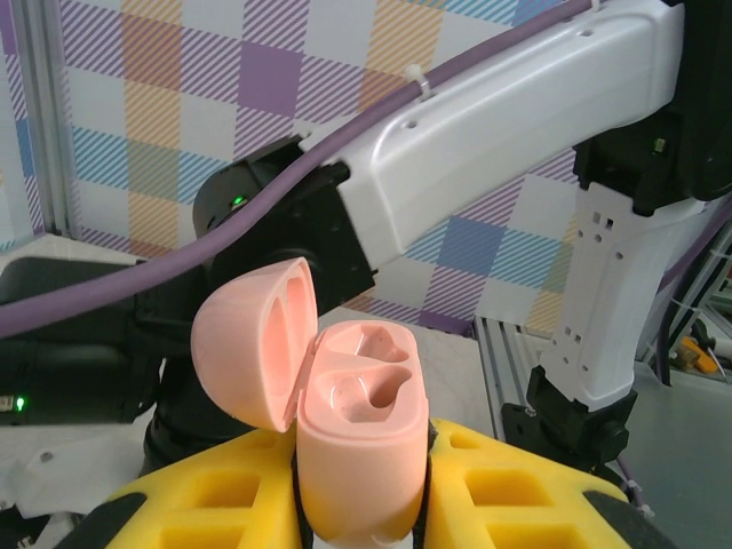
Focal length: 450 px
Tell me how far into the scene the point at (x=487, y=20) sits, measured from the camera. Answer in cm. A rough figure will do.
around 58 centimetres
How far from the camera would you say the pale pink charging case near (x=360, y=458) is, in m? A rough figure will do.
around 0.06 metres
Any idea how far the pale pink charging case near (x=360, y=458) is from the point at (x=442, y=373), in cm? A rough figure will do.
around 57 centimetres
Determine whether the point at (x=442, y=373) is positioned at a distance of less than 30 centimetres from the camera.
nope
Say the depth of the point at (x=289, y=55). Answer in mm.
around 627 millimetres
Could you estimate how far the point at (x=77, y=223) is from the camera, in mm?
around 784 millimetres
